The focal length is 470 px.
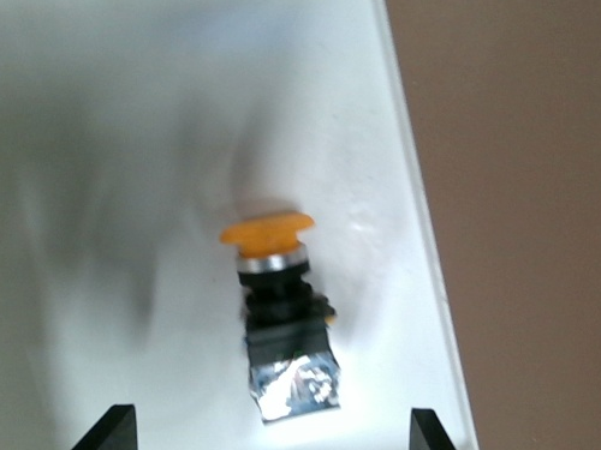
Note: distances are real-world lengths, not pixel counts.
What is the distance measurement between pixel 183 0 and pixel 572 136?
202 millimetres

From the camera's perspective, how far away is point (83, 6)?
196mm

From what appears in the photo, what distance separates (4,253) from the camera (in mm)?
198

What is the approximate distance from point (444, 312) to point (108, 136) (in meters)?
0.170

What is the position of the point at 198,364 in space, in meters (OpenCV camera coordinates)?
(-0.046, 0.063, 0.207)

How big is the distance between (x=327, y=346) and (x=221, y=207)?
75mm

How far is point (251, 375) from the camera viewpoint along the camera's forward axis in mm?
193

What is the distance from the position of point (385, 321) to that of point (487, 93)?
123 millimetres

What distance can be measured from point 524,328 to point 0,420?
0.257m

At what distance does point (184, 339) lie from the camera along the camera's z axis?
206mm

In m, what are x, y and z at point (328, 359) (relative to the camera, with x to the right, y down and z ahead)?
(0.012, 0.057, 0.195)

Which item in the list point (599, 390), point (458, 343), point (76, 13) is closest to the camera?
point (76, 13)

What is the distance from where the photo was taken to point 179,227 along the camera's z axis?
203 millimetres

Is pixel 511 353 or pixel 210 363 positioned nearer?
pixel 210 363

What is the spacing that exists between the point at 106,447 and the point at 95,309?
8.9 centimetres

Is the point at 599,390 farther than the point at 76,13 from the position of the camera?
Yes

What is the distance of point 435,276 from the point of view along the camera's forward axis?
21.8 cm

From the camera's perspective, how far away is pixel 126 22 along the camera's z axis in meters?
0.198

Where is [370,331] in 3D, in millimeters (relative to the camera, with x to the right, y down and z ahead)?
(33, 50, 214)

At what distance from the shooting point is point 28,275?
7.84 inches

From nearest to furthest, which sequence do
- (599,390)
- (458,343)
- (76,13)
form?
(76,13) < (458,343) < (599,390)

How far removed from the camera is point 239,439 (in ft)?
0.692

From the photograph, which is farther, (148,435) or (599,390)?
(599,390)
